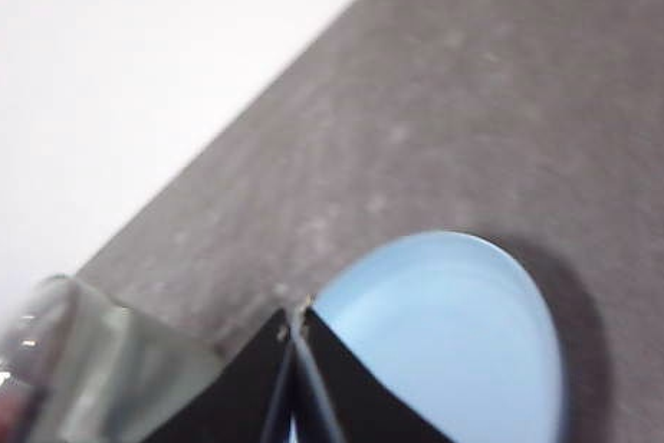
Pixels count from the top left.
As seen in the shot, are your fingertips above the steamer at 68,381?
yes
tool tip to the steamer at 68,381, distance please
approx. 22.9 cm
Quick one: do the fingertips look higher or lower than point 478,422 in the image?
higher
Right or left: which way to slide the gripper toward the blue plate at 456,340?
right
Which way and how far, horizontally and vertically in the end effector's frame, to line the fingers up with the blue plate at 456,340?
7.8 cm right; 10.4 cm down
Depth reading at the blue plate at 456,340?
approx. 31.3 cm
